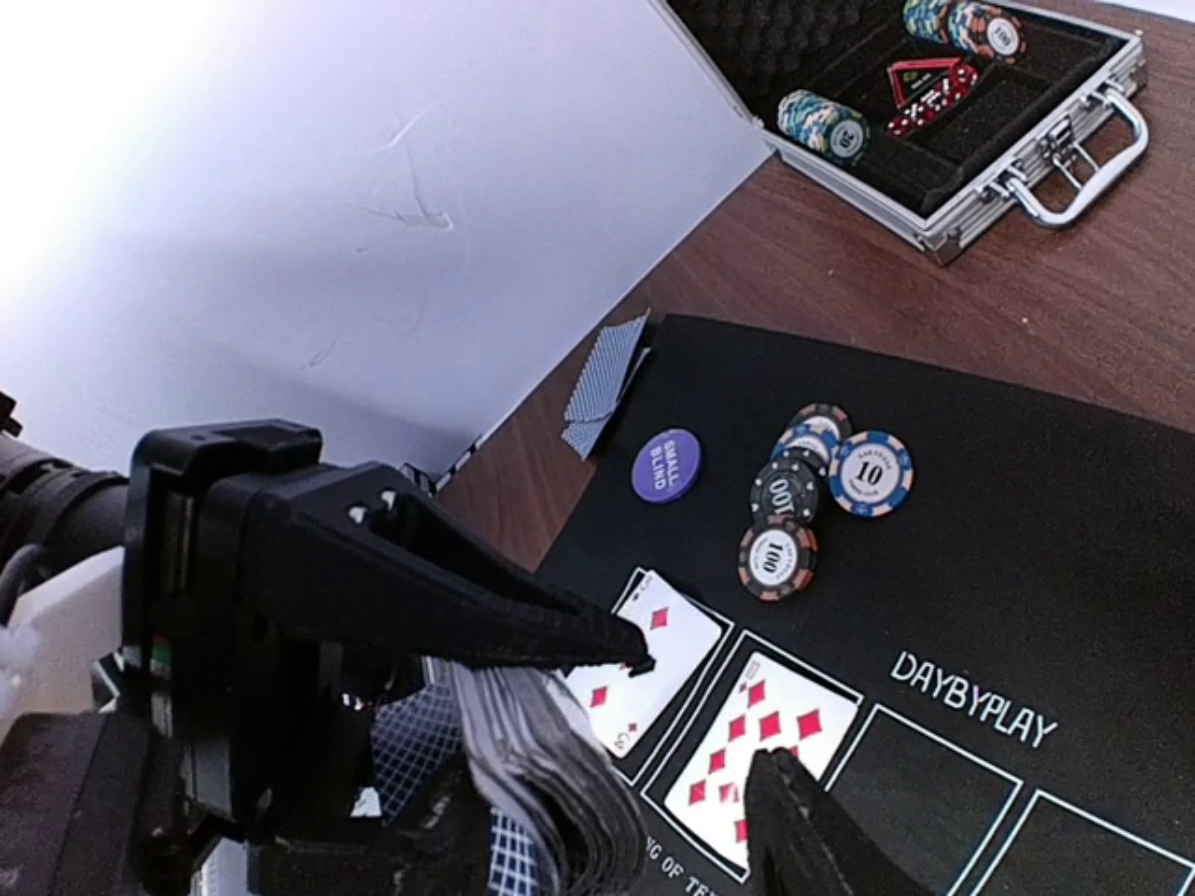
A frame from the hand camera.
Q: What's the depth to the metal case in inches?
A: 10.4
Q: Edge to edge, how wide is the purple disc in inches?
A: 1.8
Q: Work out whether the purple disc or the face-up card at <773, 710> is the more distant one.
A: purple disc
